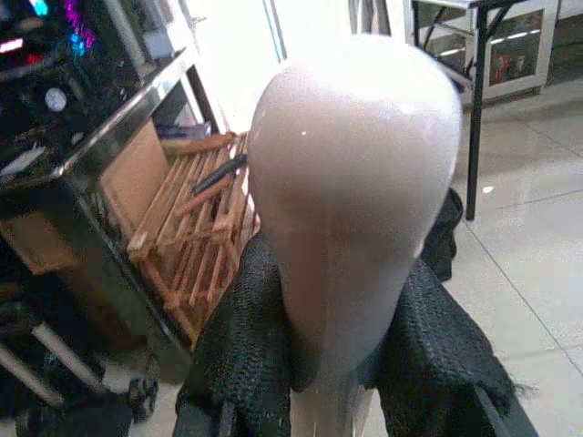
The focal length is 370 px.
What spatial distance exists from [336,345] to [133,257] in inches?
33.26

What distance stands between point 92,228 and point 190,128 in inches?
29.64

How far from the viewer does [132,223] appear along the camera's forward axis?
35.34 inches

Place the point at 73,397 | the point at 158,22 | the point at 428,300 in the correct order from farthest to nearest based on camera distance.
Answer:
the point at 158,22 > the point at 73,397 > the point at 428,300

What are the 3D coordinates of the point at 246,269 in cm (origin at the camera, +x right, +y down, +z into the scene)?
(-0.9, 1.0, 7.2)

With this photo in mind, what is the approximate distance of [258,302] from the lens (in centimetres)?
6.5

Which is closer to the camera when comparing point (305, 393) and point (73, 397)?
point (305, 393)

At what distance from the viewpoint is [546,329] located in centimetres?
90.4

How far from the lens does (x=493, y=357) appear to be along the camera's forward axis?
0.059m

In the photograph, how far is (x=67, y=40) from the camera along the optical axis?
3.526 feet

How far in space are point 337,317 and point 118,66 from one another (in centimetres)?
125.1

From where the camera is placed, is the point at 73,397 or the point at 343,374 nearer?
the point at 343,374

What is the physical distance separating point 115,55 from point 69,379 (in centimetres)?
91.5

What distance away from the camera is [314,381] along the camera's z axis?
7.3 centimetres

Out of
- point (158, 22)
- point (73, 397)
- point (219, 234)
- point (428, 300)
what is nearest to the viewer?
point (428, 300)

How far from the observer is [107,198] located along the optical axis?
2.700 ft

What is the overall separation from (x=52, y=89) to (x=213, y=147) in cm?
43.9

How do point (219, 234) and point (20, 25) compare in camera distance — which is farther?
point (20, 25)

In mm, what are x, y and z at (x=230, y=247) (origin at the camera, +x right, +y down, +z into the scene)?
(-141, 63, 820)

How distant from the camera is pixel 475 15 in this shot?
0.945 metres

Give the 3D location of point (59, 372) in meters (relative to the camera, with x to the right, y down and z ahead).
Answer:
(-0.632, 0.413, 0.995)

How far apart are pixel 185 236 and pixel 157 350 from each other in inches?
14.05

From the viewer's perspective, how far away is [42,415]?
0.987 metres
